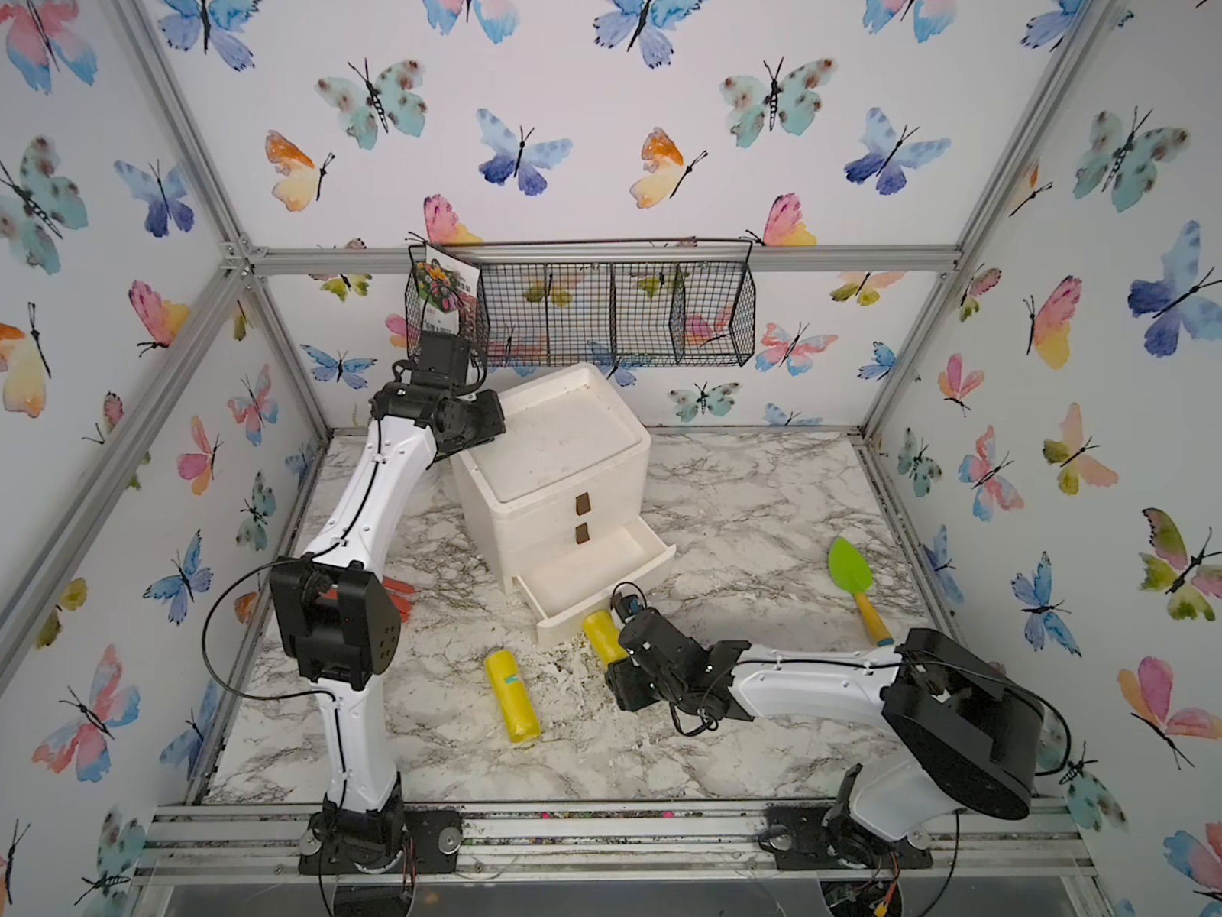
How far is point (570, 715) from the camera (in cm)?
85.9
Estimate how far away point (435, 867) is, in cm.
73.0
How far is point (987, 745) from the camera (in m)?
0.44
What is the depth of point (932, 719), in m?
0.45
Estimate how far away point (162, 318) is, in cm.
81.0
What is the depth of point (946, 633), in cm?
96.6
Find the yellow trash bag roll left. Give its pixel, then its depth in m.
(523, 724), 0.813 m
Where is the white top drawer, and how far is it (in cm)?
(581, 500), 85.5 cm
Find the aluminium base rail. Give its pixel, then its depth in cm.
(170, 845), 76.1 cm
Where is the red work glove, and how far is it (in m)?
(401, 592), 0.992 m
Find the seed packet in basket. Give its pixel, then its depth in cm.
(444, 283), 89.7 cm
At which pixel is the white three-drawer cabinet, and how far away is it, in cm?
(557, 500), 82.4 cm
